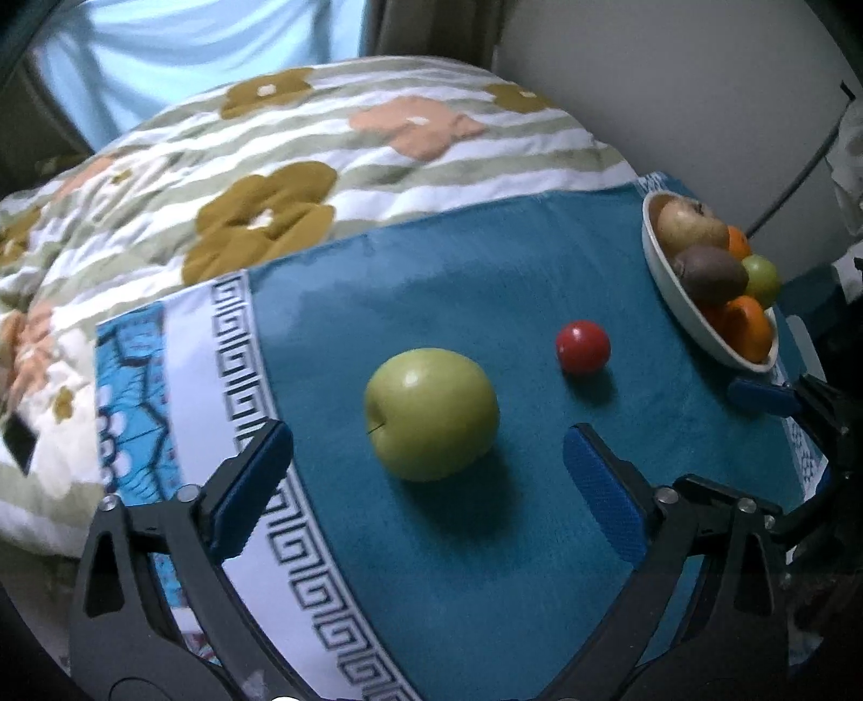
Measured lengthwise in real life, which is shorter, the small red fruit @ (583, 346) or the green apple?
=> small red fruit
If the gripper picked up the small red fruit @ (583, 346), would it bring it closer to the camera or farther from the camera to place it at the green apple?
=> closer
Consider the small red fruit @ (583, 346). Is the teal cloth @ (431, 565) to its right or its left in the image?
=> left
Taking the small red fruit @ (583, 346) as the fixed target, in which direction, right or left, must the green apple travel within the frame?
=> right
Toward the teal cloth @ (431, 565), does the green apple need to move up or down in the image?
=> down
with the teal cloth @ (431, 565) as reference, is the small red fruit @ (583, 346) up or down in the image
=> up
